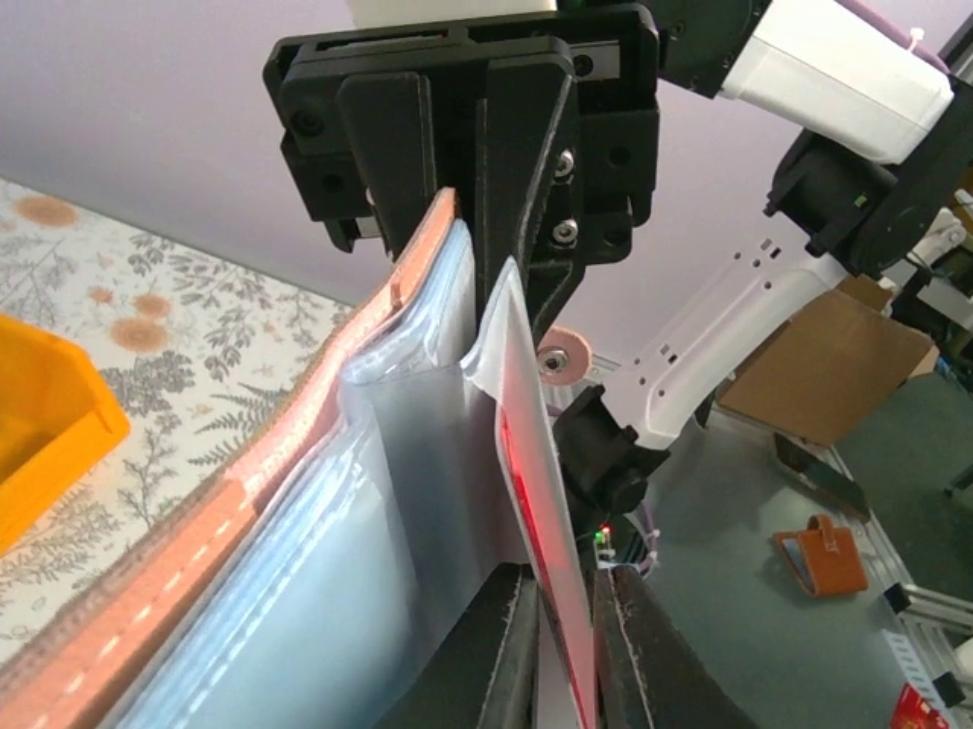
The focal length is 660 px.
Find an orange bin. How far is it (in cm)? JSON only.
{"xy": [19, 378], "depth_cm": 42.0}
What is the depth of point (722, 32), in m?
0.253
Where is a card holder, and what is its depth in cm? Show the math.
Pixel: (820, 550)
Opposite edges: (807, 526), (840, 594)
Apparent size = √((840 - 807)² + (594 - 526)²) = 76 px
Actual size ≈ 8.2 cm
Distance from the camera = focal length × actual size / apparent size = 660 × 8.2 / 76 = 71.2 cm
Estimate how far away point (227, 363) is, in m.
0.569
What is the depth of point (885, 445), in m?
3.201
